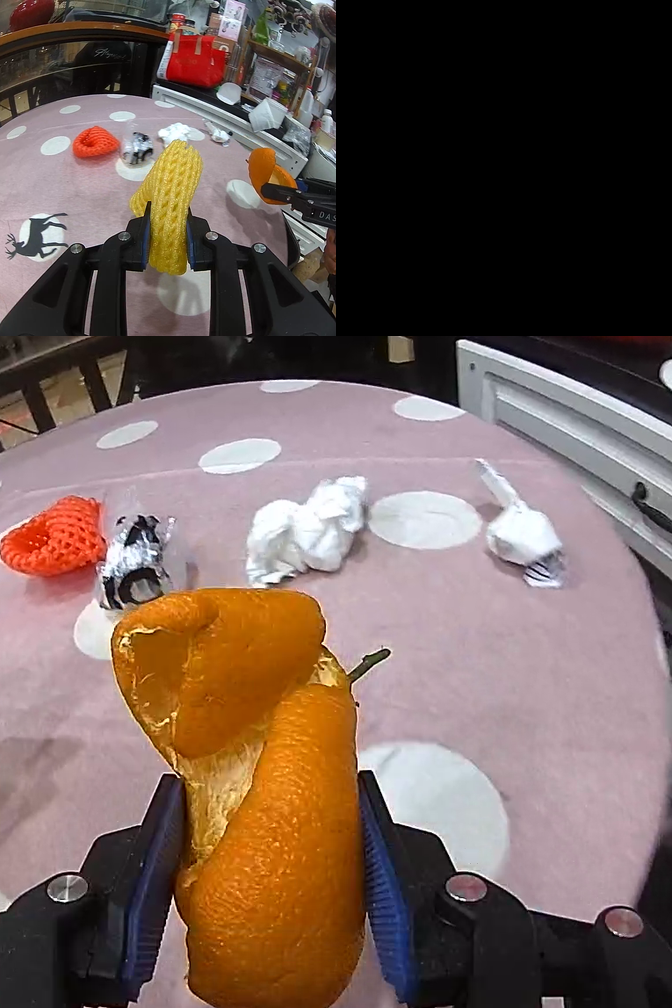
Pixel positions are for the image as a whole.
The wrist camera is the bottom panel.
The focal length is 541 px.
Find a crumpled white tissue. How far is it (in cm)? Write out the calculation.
Position in the image: (309, 533)
Edge pixels: (246, 544), (365, 518)
Size in pixels = sqrt((365 - 246)**2 + (544 - 518)**2) = 122 px
True size ~ 6.6 cm
Depth = focal length * true size / size in pixels = 541 * 6.6 / 122 = 29.3 cm
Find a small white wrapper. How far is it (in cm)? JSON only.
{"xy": [523, 542], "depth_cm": 24.7}
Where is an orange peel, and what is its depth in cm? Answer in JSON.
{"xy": [258, 810], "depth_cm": 9.3}
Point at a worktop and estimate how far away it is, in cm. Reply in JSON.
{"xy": [532, 678], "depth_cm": 21.5}
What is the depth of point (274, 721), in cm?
11.1
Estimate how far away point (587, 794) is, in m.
0.17
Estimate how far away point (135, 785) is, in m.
0.21
